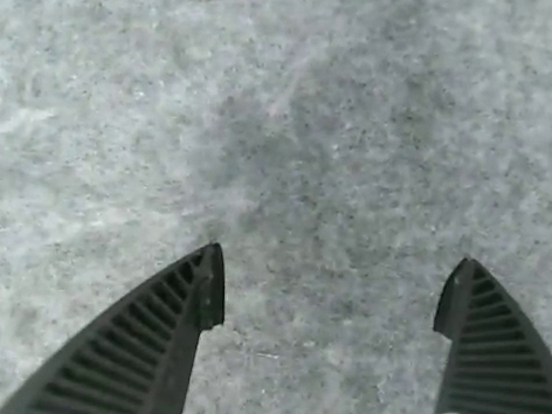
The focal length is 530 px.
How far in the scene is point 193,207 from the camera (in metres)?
0.143

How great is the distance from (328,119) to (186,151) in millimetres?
39

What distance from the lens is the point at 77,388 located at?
0.276ft

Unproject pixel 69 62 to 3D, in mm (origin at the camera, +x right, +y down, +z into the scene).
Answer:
(-57, -40, 143)

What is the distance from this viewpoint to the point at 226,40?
14.1 centimetres

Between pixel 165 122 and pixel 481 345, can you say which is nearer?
pixel 481 345

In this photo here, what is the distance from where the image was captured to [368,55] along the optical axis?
0.456 ft

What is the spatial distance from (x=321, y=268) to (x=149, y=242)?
47 millimetres

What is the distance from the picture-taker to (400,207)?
141 millimetres

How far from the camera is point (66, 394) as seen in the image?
8.4cm

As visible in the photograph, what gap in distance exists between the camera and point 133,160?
0.470ft

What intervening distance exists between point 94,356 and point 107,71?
83 millimetres

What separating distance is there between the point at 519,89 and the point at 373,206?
0.048 m

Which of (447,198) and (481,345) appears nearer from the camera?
(481,345)

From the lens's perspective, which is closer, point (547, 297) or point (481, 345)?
point (481, 345)

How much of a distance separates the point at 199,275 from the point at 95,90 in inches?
2.51

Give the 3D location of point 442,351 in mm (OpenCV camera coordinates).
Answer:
(43, 38, 141)

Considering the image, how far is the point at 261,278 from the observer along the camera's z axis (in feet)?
0.470

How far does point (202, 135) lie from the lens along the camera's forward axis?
14.2 centimetres

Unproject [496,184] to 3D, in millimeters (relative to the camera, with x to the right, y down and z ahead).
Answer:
(57, -6, 139)

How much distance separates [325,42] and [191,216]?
0.194 feet
